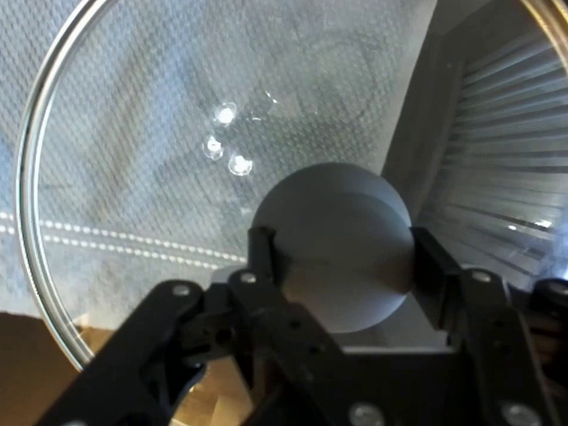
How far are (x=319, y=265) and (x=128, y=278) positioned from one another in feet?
0.562

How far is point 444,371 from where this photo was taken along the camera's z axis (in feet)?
0.305

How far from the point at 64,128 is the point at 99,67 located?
0.139 feet

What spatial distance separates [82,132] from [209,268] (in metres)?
0.115

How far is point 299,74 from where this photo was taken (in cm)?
26.5

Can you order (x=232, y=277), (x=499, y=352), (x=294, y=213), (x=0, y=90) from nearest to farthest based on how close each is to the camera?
(x=499, y=352)
(x=232, y=277)
(x=294, y=213)
(x=0, y=90)

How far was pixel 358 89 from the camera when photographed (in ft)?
0.887

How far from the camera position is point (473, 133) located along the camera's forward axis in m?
0.265

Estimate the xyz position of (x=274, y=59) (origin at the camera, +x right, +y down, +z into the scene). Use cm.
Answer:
(-0.6, -9.2, 26.1)

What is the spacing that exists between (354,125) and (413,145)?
40mm

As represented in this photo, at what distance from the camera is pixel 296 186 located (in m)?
0.168

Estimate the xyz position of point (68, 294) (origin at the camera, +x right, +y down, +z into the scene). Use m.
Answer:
(-0.141, 0.054, 0.276)

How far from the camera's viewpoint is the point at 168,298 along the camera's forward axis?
11.0cm

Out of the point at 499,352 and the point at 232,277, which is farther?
the point at 232,277

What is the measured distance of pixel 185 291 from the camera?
113 millimetres

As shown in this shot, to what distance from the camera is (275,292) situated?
4.56 inches

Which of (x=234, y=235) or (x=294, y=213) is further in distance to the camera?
(x=234, y=235)

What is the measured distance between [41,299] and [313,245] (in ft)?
0.426

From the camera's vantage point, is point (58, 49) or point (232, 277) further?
point (58, 49)

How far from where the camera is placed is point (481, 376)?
8.2cm

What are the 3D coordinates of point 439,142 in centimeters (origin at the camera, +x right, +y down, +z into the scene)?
(9.7, -4.4, 27.7)

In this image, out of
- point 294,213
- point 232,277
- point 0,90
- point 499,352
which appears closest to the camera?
point 499,352

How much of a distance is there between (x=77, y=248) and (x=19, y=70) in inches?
4.39
